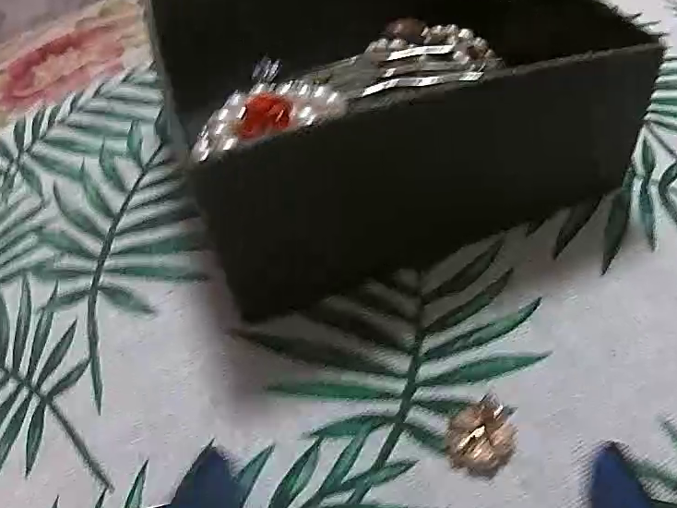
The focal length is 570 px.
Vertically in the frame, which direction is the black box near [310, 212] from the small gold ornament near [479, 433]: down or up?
up

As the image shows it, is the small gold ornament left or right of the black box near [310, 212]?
right

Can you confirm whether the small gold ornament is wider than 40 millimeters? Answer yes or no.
no

